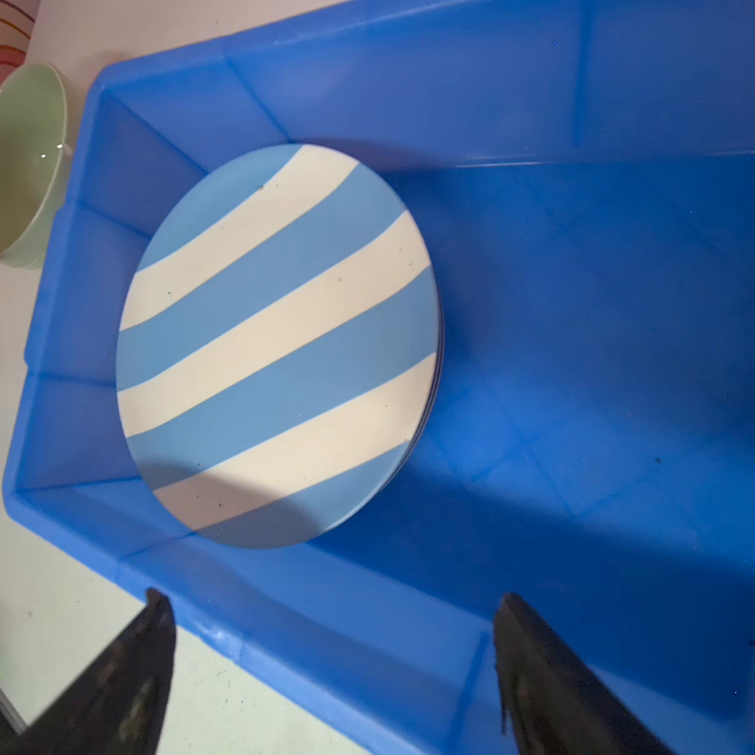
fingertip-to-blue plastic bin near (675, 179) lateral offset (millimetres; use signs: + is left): -155
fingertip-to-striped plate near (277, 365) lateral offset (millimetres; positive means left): +28
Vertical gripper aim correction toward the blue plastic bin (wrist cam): up
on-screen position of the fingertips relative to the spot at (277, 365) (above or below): below
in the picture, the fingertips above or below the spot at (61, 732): above
